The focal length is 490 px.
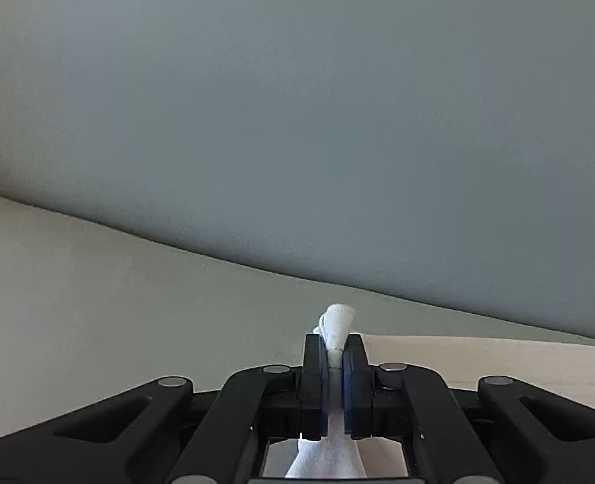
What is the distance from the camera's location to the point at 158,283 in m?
0.276

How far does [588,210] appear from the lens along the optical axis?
0.920 ft

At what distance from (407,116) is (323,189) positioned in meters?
0.068

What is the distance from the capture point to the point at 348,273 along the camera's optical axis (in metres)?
0.311

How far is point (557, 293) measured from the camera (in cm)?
30.1

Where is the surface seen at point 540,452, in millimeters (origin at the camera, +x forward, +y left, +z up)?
(63, -37, -33)

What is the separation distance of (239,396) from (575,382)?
139 mm

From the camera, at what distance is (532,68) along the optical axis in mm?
259

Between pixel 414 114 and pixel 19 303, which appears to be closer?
pixel 19 303

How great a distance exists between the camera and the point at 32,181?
1.041 ft

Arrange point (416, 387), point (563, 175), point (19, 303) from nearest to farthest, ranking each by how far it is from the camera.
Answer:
point (416, 387)
point (19, 303)
point (563, 175)

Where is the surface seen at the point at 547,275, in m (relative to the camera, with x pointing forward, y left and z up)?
(0.297, -0.170, -0.024)

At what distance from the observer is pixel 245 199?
0.304m

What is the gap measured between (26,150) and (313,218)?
0.217 meters

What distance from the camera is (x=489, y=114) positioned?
27.1 centimetres

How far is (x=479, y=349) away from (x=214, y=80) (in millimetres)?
218

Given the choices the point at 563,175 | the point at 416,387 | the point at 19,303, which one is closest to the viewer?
the point at 416,387

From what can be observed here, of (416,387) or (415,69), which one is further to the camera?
(415,69)

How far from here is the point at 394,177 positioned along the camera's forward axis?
0.289m

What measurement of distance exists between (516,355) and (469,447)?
11.0cm

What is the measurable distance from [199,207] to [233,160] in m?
0.038

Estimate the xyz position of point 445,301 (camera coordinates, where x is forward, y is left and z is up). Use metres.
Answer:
(0.311, -0.098, -0.041)
